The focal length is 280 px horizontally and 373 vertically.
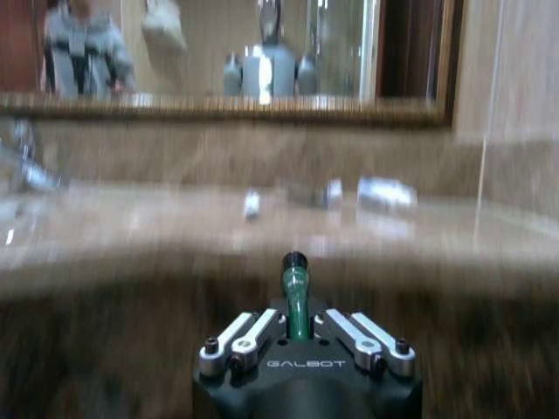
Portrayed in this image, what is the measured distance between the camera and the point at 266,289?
35.1 centimetres

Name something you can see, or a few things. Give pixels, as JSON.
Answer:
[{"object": "green tube", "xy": [295, 297]}]

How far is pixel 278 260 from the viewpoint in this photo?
1.127ft
